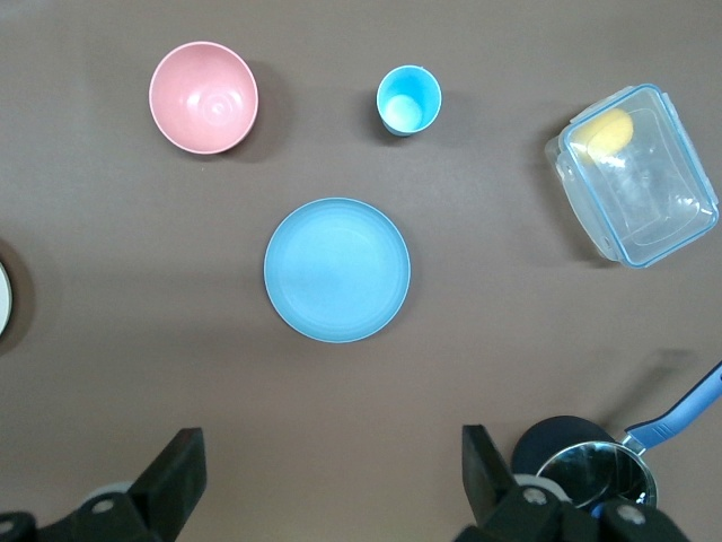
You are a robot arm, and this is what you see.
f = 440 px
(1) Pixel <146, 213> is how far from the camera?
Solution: 60.7 centimetres.
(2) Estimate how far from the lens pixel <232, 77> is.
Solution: 56.7 centimetres.
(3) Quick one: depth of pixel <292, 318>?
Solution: 61.0 centimetres.
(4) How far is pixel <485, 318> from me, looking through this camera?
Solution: 62.4 centimetres.
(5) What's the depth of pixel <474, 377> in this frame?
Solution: 63.4 centimetres.
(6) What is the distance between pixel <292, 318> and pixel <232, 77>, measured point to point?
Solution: 33.0 centimetres.
